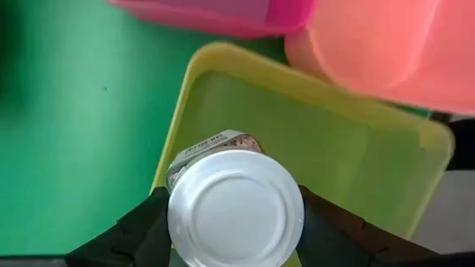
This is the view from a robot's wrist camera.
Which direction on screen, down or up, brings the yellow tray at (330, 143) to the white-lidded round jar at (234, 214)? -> Down
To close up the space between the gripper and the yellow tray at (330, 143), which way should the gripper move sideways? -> Right
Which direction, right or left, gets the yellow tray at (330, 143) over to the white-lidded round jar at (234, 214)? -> Left
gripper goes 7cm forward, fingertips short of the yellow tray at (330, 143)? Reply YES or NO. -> YES
